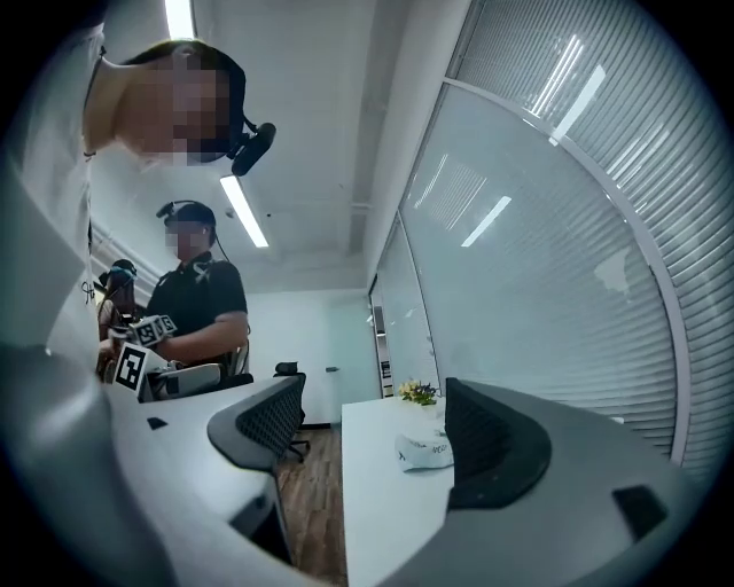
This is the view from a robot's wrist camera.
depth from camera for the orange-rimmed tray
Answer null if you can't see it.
null
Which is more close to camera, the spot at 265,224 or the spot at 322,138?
the spot at 322,138
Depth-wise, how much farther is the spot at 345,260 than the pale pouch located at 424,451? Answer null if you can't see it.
roughly 3.23 m
